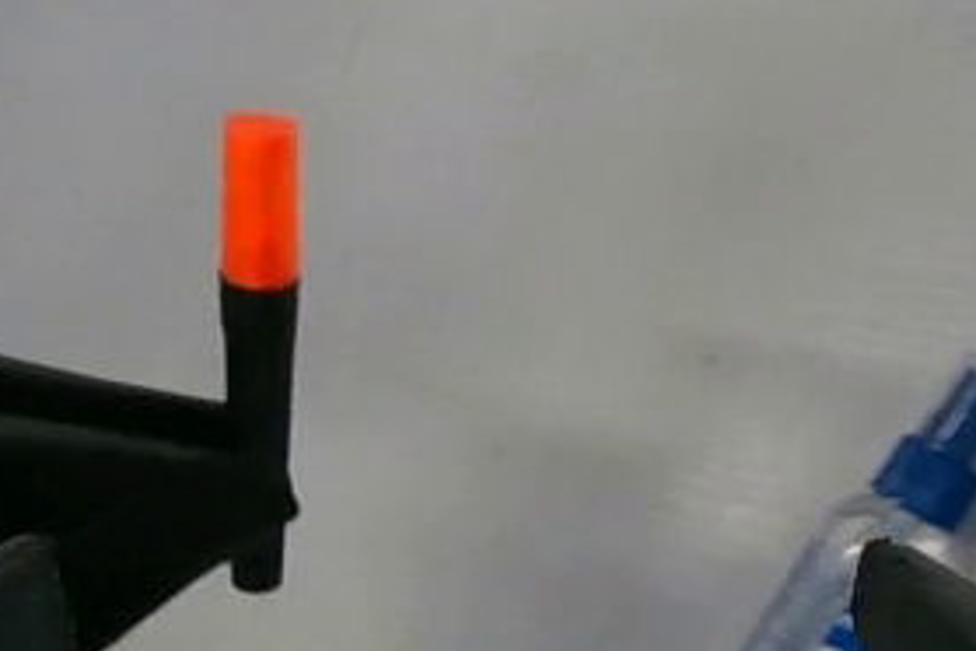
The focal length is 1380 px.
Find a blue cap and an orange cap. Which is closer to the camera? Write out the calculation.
Blue cap: at (925, 477), depth ~ 32.2 cm
Orange cap: at (257, 138), depth ~ 27.8 cm
Depths: 27.8 < 32.2
Answer: orange cap
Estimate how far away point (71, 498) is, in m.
0.28
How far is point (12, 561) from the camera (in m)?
0.14
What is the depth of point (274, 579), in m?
0.32
